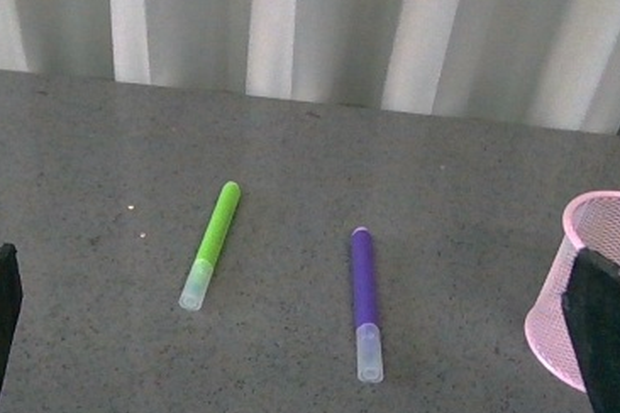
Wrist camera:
How far does the TCP still need to travel forward to reach the level of the green marker at <204, 263>?
[1] 162 millimeters
[2] 90 millimeters
[3] 293 millimeters
3
How far apart sideways are the gripper tips and the green marker at <204, 263>, and in what direction?
[1] right 24 millimeters
[2] left 24 millimeters
2
